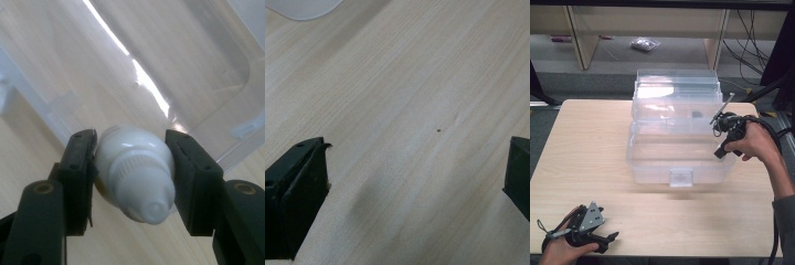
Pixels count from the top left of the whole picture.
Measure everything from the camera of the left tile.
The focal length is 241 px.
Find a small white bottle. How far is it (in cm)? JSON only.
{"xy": [137, 174], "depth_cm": 7.2}
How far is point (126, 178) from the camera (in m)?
0.074
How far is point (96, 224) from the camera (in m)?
0.252
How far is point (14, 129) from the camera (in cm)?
24.4
